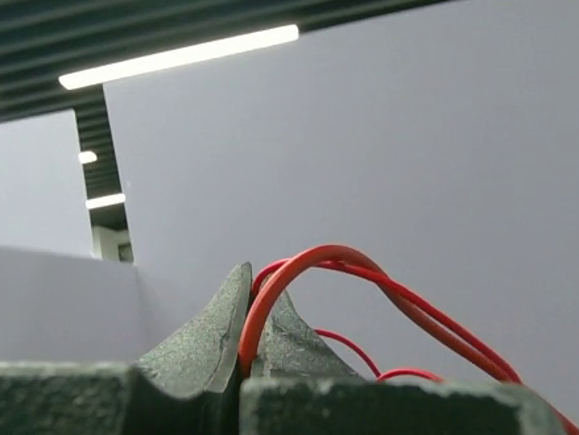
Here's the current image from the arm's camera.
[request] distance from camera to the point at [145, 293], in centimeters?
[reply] 82.4
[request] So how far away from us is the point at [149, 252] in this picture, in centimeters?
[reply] 83.2
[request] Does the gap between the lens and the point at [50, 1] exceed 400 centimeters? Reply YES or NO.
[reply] NO.
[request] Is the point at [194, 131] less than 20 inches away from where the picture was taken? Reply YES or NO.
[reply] NO.
